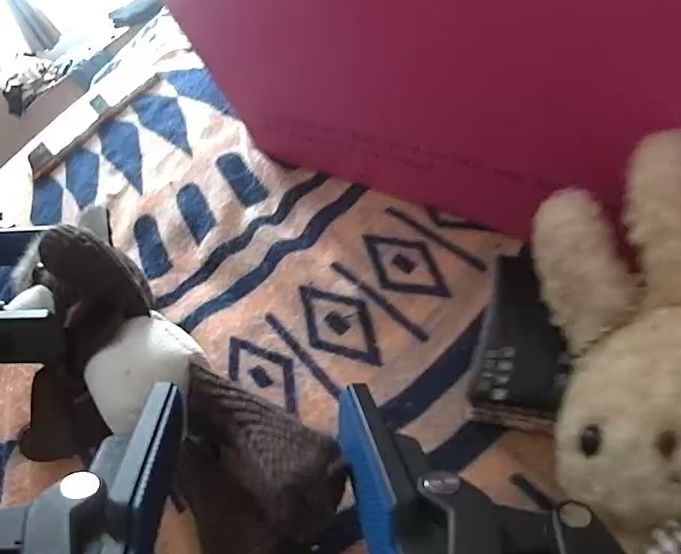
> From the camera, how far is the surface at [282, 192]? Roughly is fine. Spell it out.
Two hundred seven millimetres.
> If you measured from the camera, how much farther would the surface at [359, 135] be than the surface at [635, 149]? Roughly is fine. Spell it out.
Seventy-four millimetres.
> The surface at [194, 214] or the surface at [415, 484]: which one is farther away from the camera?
The surface at [194, 214].
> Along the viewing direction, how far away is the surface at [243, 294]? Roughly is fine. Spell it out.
One hundred seventy-nine millimetres.
